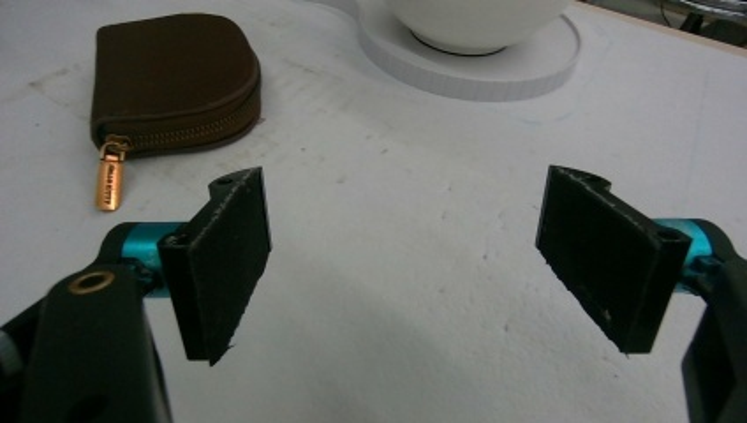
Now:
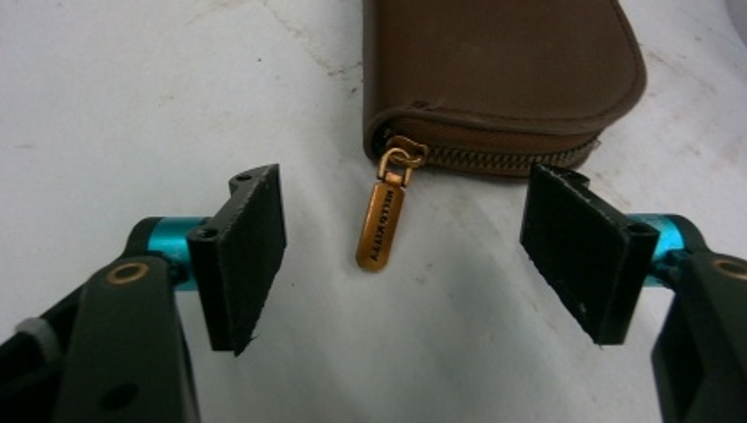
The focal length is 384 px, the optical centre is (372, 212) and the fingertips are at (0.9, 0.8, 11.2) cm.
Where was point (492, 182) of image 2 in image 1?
[189, 152]
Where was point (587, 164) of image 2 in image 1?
[254, 131]
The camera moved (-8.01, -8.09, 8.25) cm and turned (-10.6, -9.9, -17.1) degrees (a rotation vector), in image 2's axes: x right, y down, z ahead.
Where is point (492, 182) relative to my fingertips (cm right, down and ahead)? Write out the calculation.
Same point in image 1: (189, 152)
Lens distortion: small
Corrected for the turn = (189, 152) rotated by (10.6, 9.9, 17.1) degrees = (292, 41)
Shift in x = 292 - 492 = -200 px
Pixels from centre = 292 - 372 = -80 px
Depth = (focal length * move right - pixels from centre * move ahead) / shift = (384 * (-8.01) - (-80) * 8.25) / (-200) = (-3075.84 - (-660)) / (-200) = -2415.84 / (-200) = 12.1 cm
Right of the camera = (x - centre x) * depth / focal length = (492 - 372) * 12.1 / 384 = 3.8 cm
Down from the camera = (y - centre y) * depth / focal length = (182 - 212) * 12.1 / 384 = -0.9 cm
From the fingertips = (right, down, depth) - fingertips = (3.8, -0.9, 12.1) - (0.9, 0.8, 11.2) = (2.9, -1.7, 0.9) cm
Is that point where the fingertips would close? maybe
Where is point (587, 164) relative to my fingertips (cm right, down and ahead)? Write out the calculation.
Same point in image 1: (254, 131)
Lens distortion: small
Corrected for the turn = (254, 131) rotated by (10.6, 9.9, 17.1) degrees = (358, 35)
Shift in x = 358 - 587 = -229 px
Pixels from centre = 358 - 372 = -14 px
Depth = (focal length * move right - pixels from centre * move ahead) / shift = (384 * (-8.01) - (-14) * 8.25) / (-229) = (-3075.84 - (-115.5)) / (-229) = -2960.34 / (-229) = 12.9 cm
Right of the camera = (x - centre x) * depth / focal length = (587 - 372) * 12.9 / 384 = 7.2 cm
Down from the camera = (y - centre y) * depth / focal length = (164 - 212) * 12.9 / 384 = -1.6 cm
From the fingertips = (right, down, depth) - fingertips = (7.2, -1.6, 12.9) - (0.9, 0.8, 11.2) = (6.3, -2.4, 1.7) cm
Is that point where the fingertips would close? no
